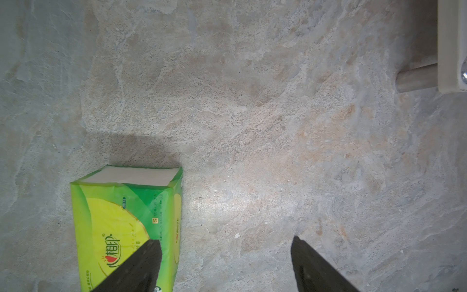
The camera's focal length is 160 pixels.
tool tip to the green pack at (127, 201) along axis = 5.8 cm
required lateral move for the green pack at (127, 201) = left
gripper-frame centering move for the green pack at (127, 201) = left by 9.5 cm / down by 2.0 cm
